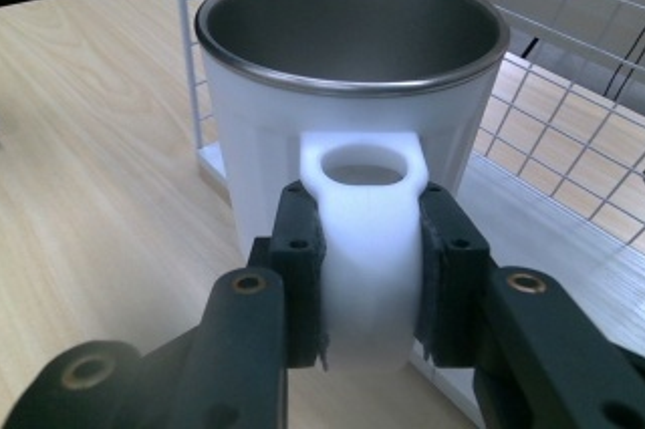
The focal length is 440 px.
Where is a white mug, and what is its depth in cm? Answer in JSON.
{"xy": [353, 51], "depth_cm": 18.8}
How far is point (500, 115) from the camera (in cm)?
36.8
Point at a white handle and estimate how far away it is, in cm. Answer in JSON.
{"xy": [365, 309], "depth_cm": 7.9}
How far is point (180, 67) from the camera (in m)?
0.388
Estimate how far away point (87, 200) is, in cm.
27.2
